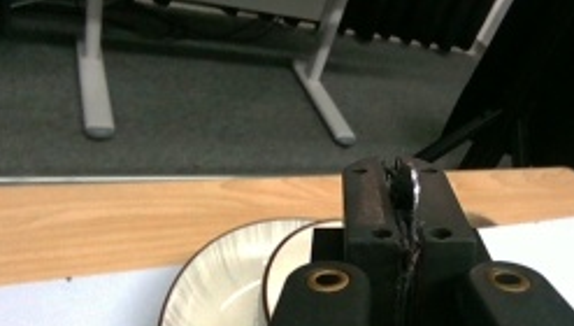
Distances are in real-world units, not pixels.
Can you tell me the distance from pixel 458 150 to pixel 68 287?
159.7 cm

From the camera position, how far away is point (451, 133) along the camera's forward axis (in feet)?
5.034

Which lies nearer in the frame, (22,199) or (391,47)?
(22,199)

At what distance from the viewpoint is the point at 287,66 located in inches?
78.95

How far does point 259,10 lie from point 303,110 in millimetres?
362

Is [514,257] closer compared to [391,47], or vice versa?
[514,257]

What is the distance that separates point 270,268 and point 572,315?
0.578 feet

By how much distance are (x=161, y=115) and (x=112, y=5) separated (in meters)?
0.671

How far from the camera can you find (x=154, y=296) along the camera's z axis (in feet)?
0.943

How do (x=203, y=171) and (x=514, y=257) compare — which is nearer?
(x=514, y=257)

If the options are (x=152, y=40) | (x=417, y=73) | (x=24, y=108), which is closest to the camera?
(x=24, y=108)

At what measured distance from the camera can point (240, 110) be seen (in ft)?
5.445

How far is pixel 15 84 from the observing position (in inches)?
57.27

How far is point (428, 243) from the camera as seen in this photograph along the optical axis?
3.08 inches

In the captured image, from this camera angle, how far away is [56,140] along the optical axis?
1.326 metres

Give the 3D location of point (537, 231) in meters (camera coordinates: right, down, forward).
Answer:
(0.236, 0.064, 0.450)

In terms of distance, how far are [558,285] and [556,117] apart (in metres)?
1.081

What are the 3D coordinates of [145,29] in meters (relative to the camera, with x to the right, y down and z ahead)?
(-0.506, -0.482, 1.912)

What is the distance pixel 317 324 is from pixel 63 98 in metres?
1.542

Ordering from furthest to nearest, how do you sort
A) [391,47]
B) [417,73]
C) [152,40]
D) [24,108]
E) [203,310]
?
[391,47] > [417,73] > [152,40] > [24,108] > [203,310]

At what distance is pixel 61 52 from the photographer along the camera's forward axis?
5.388ft

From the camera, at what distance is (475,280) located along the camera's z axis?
71mm

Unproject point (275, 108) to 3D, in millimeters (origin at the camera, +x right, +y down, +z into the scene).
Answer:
(-34, -184, 1738)
